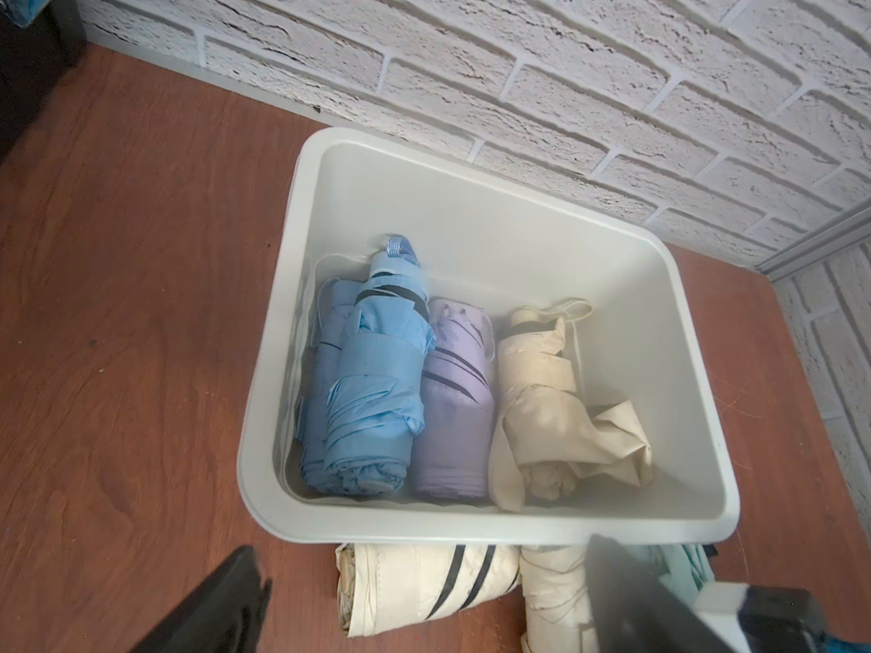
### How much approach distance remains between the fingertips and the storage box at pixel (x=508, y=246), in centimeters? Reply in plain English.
The approach-axis offset between the TCP and the storage box at pixel (x=508, y=246) is 25.9 centimeters.

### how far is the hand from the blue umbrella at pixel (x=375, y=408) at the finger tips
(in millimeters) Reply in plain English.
From the fingertips, the distance to the blue umbrella at pixel (x=375, y=408) comes to 140 millimeters.

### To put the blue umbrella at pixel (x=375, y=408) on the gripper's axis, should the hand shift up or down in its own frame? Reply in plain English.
For pointing at the blue umbrella at pixel (x=375, y=408), the required vertical shift in gripper coordinates is down.

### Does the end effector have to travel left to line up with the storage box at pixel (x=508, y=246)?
no

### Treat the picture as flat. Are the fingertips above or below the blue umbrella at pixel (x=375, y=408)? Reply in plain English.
The fingertips appear below the blue umbrella at pixel (x=375, y=408) in the picture.

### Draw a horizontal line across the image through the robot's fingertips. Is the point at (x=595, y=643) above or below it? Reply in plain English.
In the image, the point at (x=595, y=643) is below the robot's fingertips.

